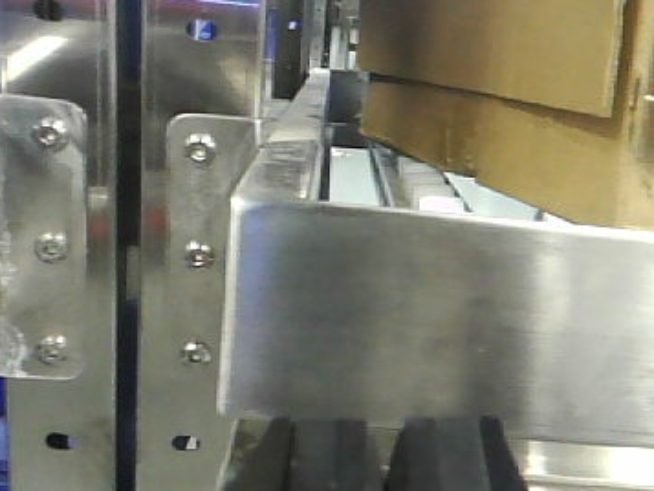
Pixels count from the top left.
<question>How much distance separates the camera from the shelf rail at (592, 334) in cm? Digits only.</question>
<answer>25.9</answer>
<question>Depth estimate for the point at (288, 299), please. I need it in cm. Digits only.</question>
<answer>25.3</answer>
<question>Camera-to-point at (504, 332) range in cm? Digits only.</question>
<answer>25.8</answer>
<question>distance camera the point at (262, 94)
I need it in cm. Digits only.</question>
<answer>37.6</answer>
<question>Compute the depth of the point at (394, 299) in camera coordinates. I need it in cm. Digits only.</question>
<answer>25.3</answer>
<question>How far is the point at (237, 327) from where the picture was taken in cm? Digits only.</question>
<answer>25.4</answer>
